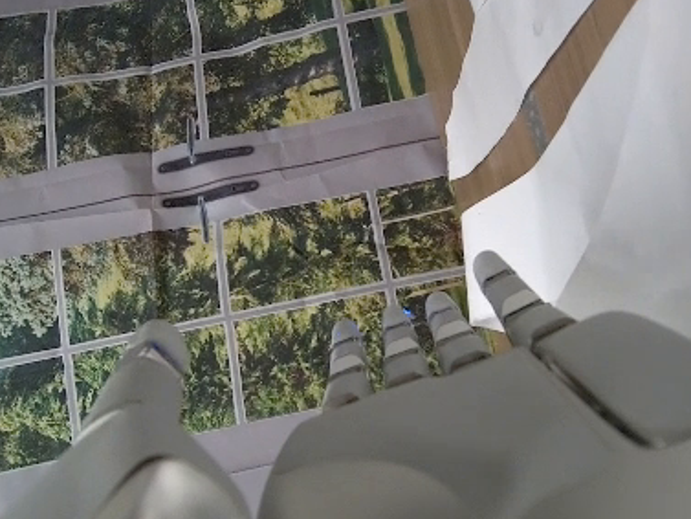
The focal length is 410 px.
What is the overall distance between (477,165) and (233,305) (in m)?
0.310

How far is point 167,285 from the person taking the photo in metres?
0.499

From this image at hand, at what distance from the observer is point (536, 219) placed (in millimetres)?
254

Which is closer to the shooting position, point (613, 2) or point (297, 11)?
point (613, 2)

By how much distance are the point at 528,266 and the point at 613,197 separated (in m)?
0.096

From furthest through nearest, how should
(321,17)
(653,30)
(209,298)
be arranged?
(321,17) > (209,298) > (653,30)

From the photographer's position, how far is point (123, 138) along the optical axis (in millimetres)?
540

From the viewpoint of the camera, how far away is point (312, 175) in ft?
1.710

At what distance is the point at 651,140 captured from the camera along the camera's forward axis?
14.8cm

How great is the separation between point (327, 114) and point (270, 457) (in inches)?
15.56

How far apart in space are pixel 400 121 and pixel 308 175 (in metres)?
0.133

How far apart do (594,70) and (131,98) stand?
22.09 inches

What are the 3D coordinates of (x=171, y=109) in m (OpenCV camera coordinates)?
(-0.231, -0.182, 0.551)

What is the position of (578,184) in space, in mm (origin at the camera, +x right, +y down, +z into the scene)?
(120, -35, 209)

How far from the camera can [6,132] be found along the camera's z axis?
54.5cm

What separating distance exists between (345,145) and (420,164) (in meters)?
0.098

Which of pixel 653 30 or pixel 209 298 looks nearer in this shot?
pixel 653 30

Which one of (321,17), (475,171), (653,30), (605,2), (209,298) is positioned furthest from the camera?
(321,17)

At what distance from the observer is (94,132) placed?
1.772 ft

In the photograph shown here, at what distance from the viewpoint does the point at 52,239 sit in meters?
0.509

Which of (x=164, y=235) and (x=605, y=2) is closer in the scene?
(x=605, y=2)

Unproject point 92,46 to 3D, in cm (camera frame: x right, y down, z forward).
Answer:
(-34.8, -26.8, 57.7)

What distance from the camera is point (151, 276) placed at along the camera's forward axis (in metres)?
0.499
